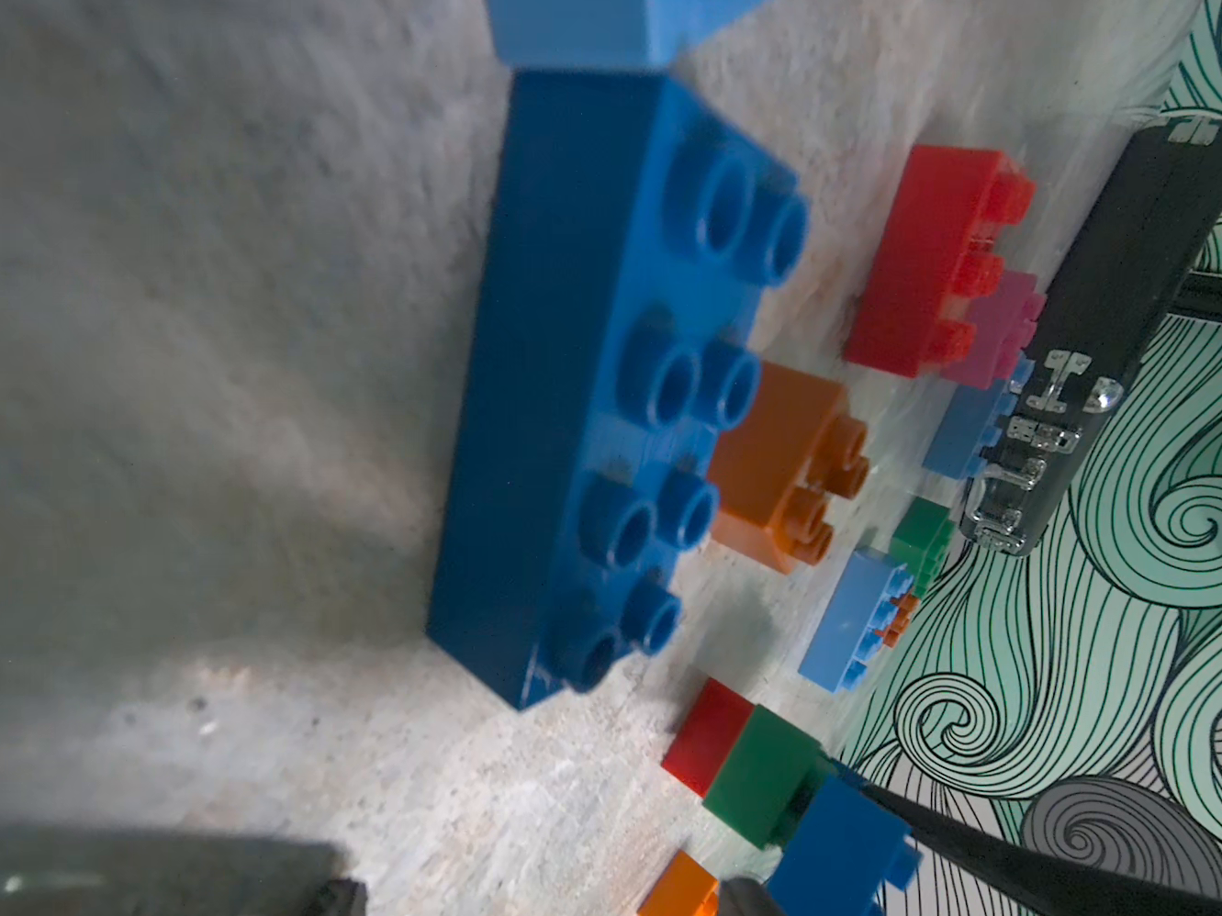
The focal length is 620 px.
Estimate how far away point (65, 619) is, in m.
0.052
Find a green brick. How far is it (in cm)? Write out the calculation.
Location: (768, 766)
Endpoints: (738, 833), (797, 728)
Apparent size = √((797 − 738)² + (833 − 728)²) = 120 px
Real size ≈ 3.3 cm
Distance from the camera = focal length × real size / apparent size = 620 × 3.3 / 120 = 17.1 cm
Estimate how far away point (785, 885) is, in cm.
15.0
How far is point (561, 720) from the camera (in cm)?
13.4
